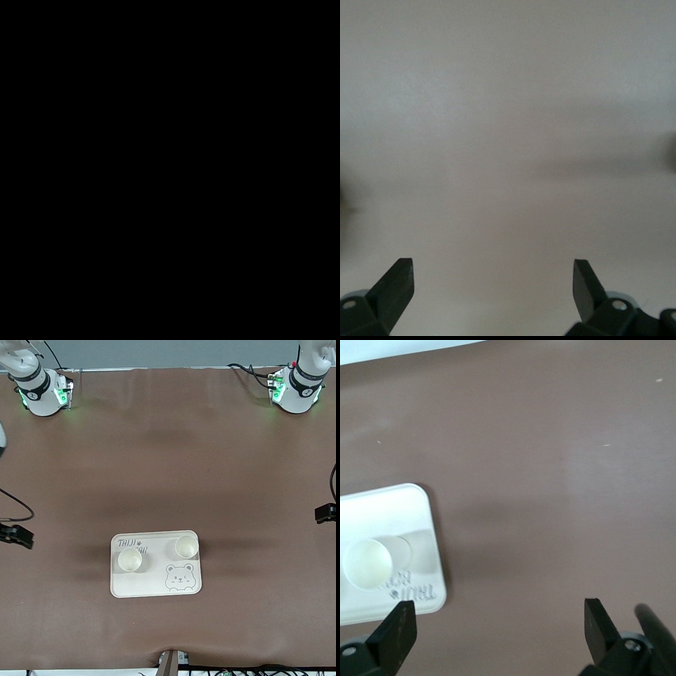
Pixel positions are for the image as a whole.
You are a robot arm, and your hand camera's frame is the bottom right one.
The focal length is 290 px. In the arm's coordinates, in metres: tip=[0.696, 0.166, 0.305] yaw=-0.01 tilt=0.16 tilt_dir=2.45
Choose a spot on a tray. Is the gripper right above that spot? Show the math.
Tray: pixel (425, 515)
Going straight down, the gripper lands at: (534, 533)
Error right in the image ≈ -0.181 m
Error up in the image ≈ 0.030 m
Image right, in the arm's axes = (cos(yaw), sin(yaw)) = (cos(-0.01), sin(-0.01)) = (1.000, -0.010)
Image up, in the arm's axes = (-sin(yaw), cos(yaw)) = (0.010, 1.000)
Move = error right * image right + error up * image up = -0.181 * (1.000, -0.010) + 0.030 * (0.010, 1.000) = (-0.181, 0.032) m
New position = tip + move = (0.696, 0.166) + (-0.181, 0.032) = (0.515, 0.198) m
Distance to move = sqrt((-0.181)^2 + 0.032^2) = 0.184 m
Lined up (within 0.02 m)? 0.184 >= 0.02, so no
